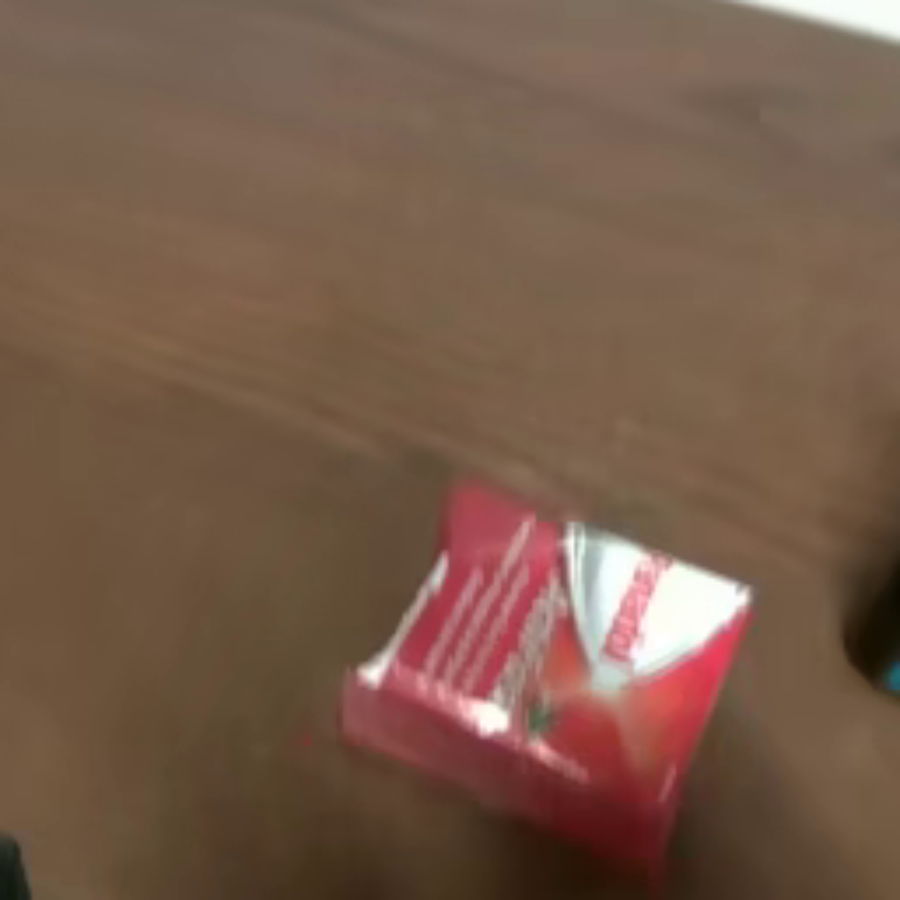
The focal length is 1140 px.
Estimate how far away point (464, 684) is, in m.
0.268
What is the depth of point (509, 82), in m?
0.504
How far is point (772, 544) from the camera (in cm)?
35.1
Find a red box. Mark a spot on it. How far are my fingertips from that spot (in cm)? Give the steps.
Where the fingertips would meet: pixel (532, 884), depth: about 9.5 cm
Red box: pixel (541, 688), depth: about 27.0 cm
Forward = object depth - fingertip depth = 27.0 - 9.5 = 17.5 cm
Right of the fingertips: about 0.0 cm
Down from the fingertips: about 1.5 cm
Straight-line distance = sqrt(forward^2 + right^2 + down^2) = sqrt(17.5^2 + 0.0^2 + 1.5^2) = 17.6 cm
